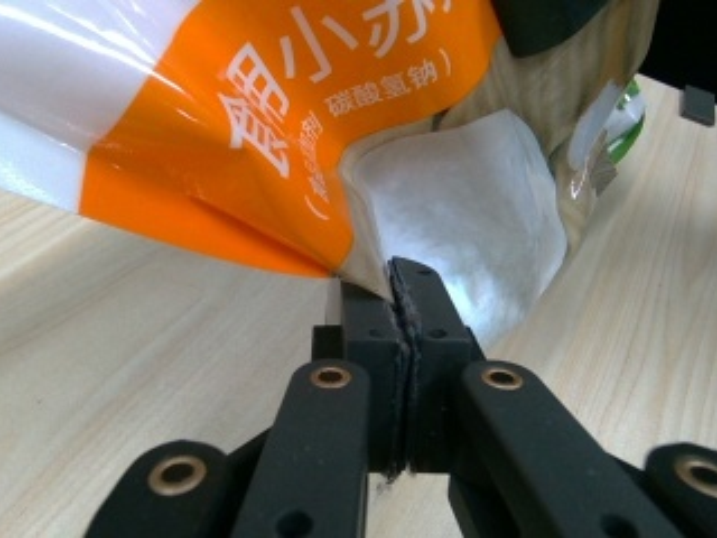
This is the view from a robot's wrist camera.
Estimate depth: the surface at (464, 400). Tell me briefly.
The surface at (464, 400) sits about 7.1 centimeters away.
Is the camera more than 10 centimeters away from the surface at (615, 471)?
nope
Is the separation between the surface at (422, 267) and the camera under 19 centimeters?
yep
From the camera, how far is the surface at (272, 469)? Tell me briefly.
I'd estimate 5.4 centimeters.
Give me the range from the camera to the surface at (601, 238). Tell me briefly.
It's roughly 23.6 centimeters from the lens.
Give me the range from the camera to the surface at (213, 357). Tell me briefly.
I'd say 16.7 centimeters.
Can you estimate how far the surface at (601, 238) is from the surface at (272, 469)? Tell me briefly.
Somewhere around 22.4 centimeters.
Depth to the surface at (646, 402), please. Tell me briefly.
The camera is 18.2 centimeters from the surface at (646, 402).
